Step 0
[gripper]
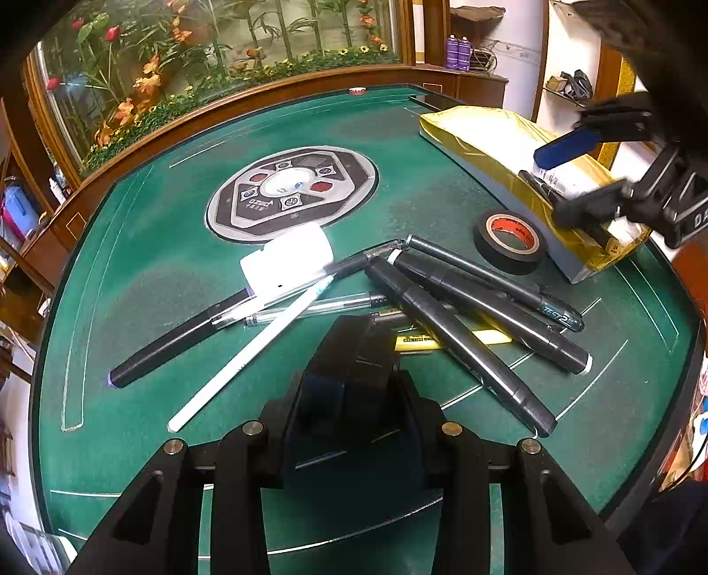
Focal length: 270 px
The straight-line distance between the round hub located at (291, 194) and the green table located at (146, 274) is 0.173 m.
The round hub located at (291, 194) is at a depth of 0.256 m.
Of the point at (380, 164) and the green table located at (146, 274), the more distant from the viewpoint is the point at (380, 164).
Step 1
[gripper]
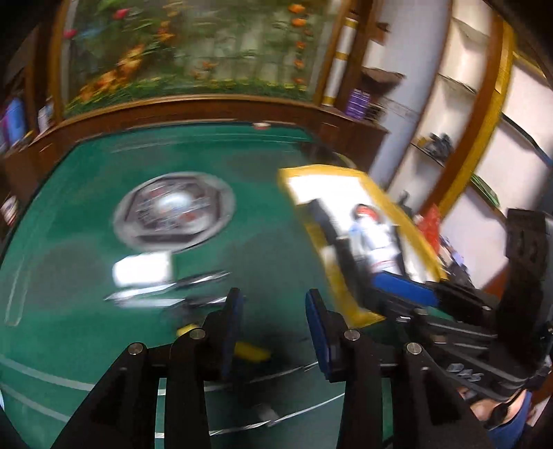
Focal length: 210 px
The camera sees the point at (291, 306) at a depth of 0.230 m.
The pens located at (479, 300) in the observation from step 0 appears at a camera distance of 0.141 m.
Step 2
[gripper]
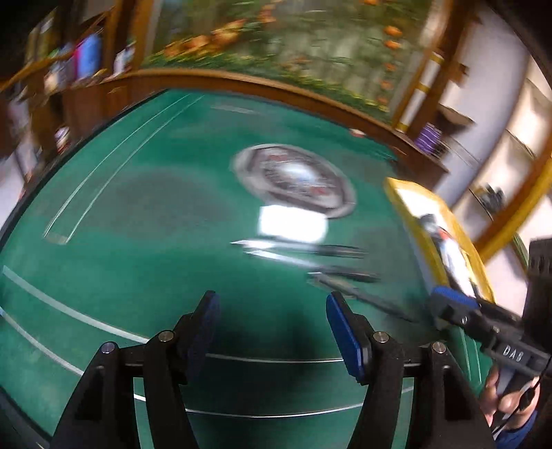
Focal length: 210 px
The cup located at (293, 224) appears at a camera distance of 0.241 m.
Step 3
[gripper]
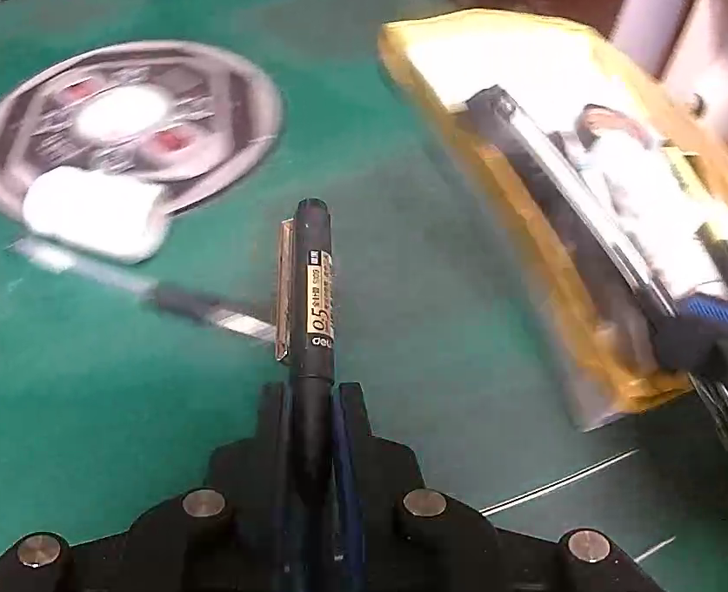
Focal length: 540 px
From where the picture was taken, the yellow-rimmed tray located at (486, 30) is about 0.355 m away.
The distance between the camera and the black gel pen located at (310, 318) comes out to 0.133 m.
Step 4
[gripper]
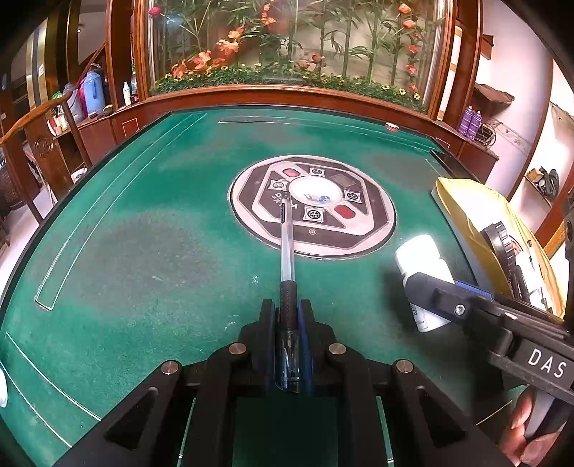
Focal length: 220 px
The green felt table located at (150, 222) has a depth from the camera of 0.201 m.
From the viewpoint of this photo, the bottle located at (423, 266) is 0.116 m away.
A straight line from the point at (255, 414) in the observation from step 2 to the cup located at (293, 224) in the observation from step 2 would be 0.194 m long.
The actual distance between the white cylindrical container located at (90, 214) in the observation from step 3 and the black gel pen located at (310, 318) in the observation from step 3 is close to 0.134 m.
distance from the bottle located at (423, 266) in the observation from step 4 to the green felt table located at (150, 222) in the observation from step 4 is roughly 0.245 m
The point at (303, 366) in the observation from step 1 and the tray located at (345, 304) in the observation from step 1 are 0.077 m apart.
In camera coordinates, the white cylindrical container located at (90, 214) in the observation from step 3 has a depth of 0.208 m.
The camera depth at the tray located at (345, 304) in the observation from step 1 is 0.203 m.
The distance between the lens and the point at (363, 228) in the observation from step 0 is 0.216 m.
